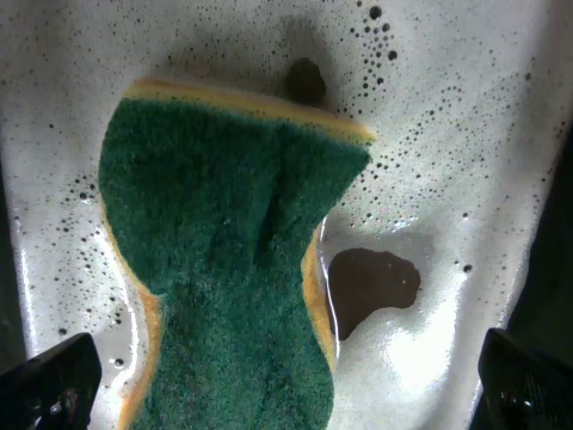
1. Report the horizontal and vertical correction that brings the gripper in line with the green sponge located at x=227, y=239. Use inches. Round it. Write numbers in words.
left one inch and up one inch
